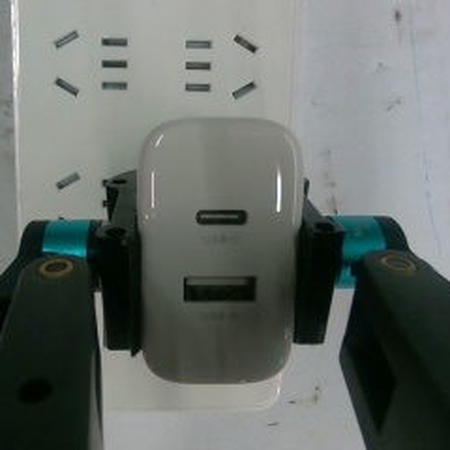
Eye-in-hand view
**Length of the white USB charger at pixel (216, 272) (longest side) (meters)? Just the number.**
0.045

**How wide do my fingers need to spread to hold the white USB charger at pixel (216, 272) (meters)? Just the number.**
0.026

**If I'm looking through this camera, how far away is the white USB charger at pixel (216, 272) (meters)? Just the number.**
0.067

